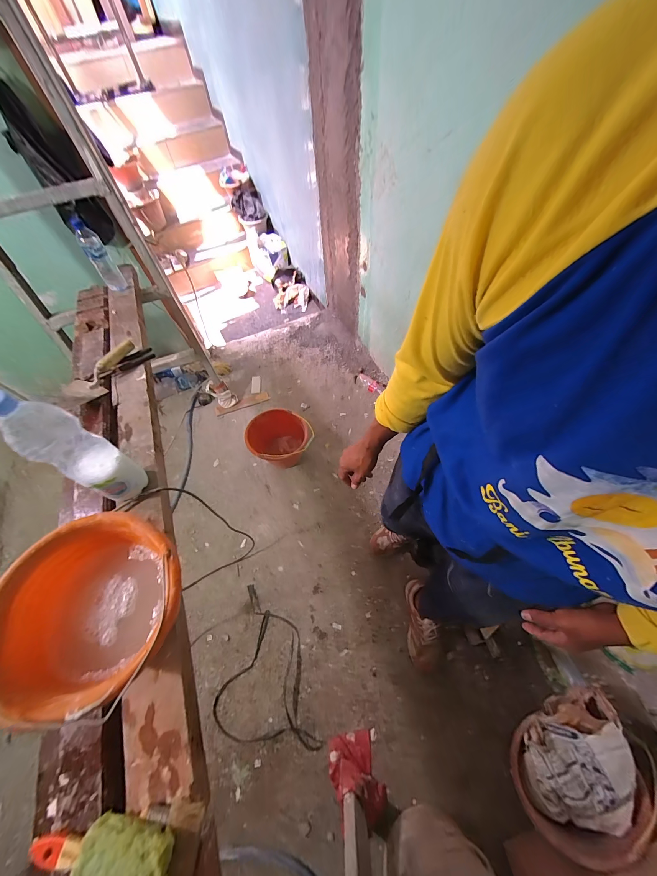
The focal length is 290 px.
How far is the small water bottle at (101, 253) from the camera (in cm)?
105.3
